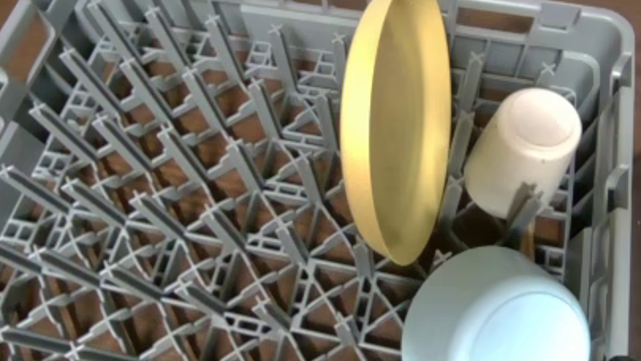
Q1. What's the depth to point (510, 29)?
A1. Roughly 44.1 cm

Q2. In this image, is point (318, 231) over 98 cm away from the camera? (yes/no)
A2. No

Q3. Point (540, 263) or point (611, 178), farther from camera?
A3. Point (540, 263)

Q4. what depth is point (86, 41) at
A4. Roughly 52.3 cm

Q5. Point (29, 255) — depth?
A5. Roughly 41.4 cm

